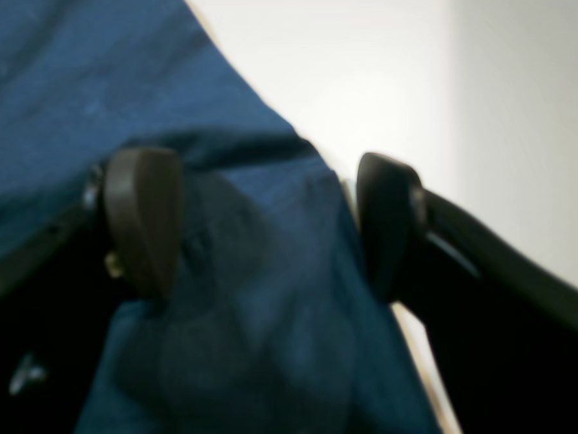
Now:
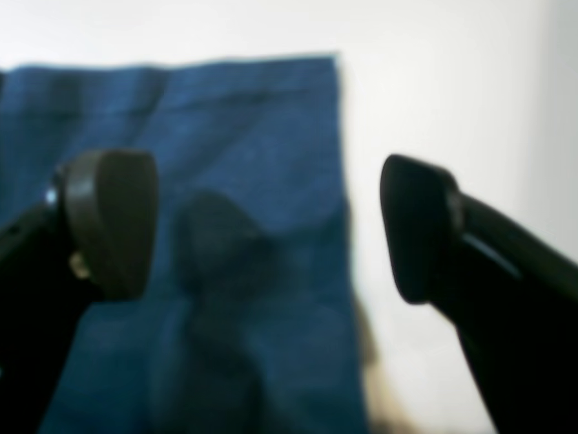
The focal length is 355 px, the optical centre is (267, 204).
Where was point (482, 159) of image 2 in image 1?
hidden
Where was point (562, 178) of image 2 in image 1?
[520, 229]
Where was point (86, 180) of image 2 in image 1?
on the gripper
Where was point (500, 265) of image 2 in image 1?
on the gripper
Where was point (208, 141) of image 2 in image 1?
hidden
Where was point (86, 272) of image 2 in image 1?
on the gripper
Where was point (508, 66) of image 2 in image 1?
[431, 114]
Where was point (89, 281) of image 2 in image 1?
on the gripper
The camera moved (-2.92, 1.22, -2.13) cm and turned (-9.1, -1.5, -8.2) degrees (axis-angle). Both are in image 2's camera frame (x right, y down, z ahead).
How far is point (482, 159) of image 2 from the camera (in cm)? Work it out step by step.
Same point in image 1: hidden, so can't triangulate
Depth ≈ 13.9 cm
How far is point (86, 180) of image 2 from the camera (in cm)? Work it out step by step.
Same point in image 1: it moves with the camera, so can't triangulate
Depth ≈ 6.7 cm
